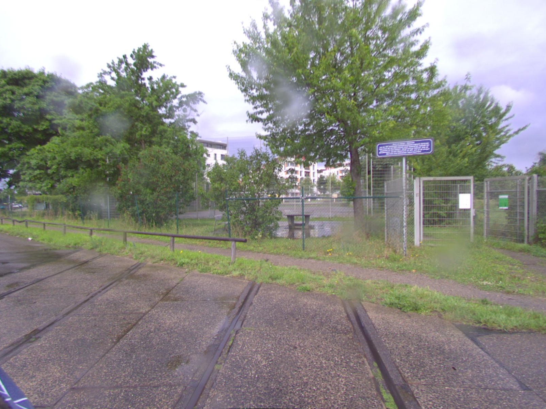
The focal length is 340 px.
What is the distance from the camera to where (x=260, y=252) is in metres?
9.93

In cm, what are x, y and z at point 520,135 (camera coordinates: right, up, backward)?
(1676, 456, -2361)

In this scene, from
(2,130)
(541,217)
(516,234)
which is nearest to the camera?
(541,217)

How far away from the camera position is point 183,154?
19931 mm

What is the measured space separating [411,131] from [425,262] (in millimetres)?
3595

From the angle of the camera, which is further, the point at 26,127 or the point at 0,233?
the point at 26,127

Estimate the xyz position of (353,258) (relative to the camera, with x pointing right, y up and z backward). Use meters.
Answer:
(2.02, -1.31, -8.65)

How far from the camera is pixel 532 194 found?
394 inches

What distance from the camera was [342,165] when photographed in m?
13.5

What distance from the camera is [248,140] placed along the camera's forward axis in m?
25.4

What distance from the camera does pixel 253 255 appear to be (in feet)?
31.7

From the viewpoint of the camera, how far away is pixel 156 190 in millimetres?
16712

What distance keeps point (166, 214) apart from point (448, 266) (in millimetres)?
12327

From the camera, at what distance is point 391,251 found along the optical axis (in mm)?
9289

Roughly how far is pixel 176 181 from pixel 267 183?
5.56 meters

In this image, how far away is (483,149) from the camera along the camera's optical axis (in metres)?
16.7

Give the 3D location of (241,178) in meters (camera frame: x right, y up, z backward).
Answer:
(-1.13, 0.93, -12.27)

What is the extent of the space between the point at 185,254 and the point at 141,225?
675 cm

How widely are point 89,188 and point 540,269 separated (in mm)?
25049

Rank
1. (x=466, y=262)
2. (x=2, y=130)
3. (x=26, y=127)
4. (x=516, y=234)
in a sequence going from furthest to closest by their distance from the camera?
(x=26, y=127) → (x=2, y=130) → (x=516, y=234) → (x=466, y=262)

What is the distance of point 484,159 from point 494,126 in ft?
35.6

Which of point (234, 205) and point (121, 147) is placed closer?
point (234, 205)
